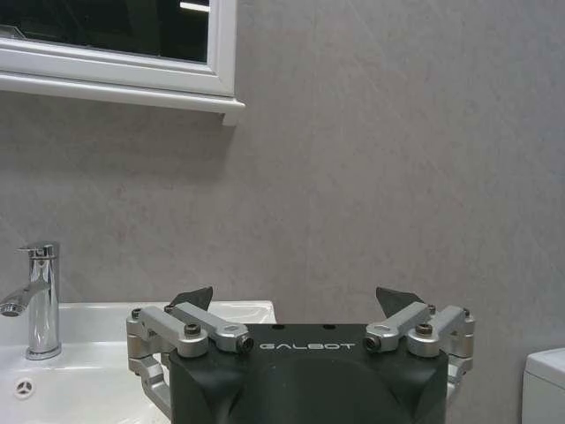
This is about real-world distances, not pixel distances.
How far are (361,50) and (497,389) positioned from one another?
0.916m

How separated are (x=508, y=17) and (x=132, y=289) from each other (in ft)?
3.694

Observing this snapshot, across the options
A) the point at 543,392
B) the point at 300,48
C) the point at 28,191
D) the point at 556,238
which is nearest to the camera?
the point at 28,191

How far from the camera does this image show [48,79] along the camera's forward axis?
21.25 inches

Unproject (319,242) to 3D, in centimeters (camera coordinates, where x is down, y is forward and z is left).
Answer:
(6.2, 77.2, -9.1)

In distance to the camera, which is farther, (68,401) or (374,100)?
(374,100)

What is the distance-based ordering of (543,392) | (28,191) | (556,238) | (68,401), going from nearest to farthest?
1. (68,401)
2. (28,191)
3. (543,392)
4. (556,238)

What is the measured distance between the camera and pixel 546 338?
917 mm

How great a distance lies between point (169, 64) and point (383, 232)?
0.572m

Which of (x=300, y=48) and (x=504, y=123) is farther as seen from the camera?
(x=504, y=123)

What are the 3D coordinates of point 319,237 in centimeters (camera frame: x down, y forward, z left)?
(5.0, 77.2, -9.1)

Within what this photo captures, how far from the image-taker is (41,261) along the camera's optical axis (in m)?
0.557

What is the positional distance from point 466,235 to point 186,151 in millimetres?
703

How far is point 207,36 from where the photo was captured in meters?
0.607

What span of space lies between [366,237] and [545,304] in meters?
0.559

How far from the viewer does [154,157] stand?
687 mm

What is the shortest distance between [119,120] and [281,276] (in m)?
0.457

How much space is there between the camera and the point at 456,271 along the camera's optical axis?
85.6 cm

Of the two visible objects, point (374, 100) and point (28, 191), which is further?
point (374, 100)

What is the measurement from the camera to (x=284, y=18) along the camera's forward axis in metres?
0.750

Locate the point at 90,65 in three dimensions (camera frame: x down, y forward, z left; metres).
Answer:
(-0.241, 0.552, 0.303)

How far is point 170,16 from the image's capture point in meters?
0.615

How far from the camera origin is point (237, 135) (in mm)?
727
